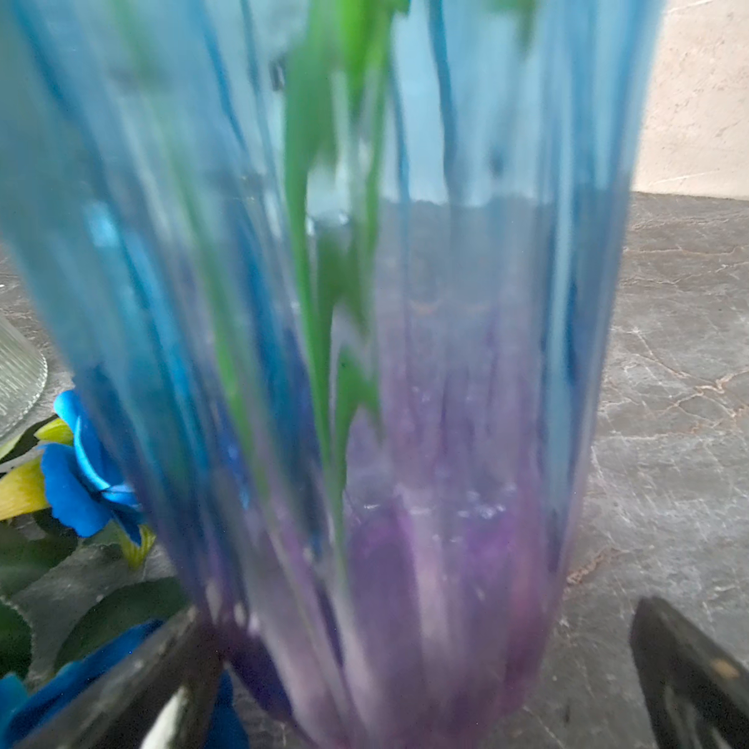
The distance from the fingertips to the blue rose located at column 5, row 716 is 9.9cm.
